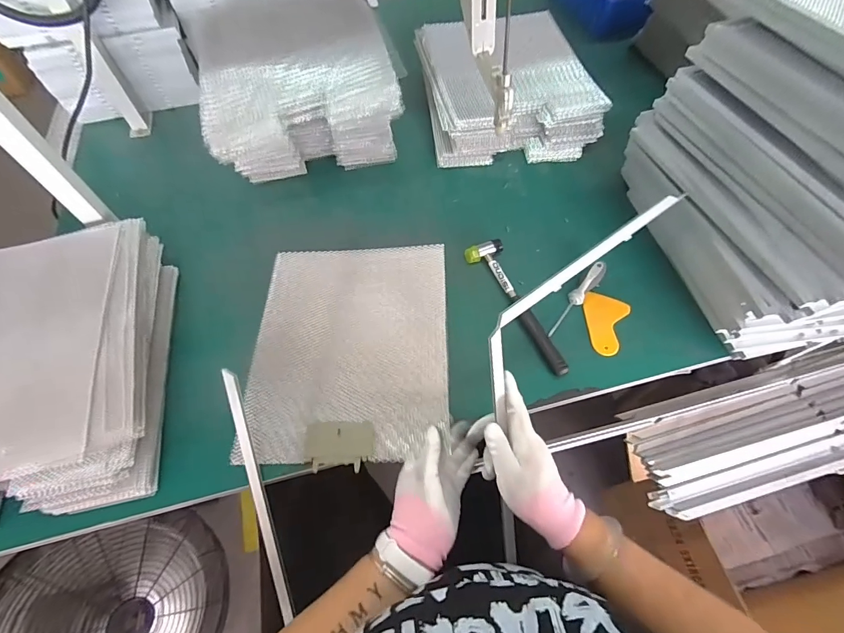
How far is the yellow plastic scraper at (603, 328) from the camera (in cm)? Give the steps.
Opposite edges: (615, 298), (598, 354)
True size ≈ 8.8 cm
Apparent size = √((615 − 598)² + (354 − 298)²) = 59 px
Focal length ≈ 390 px
Depth = focal length × true size / apparent size = 390 × 8.8 / 59 = 58.2 cm
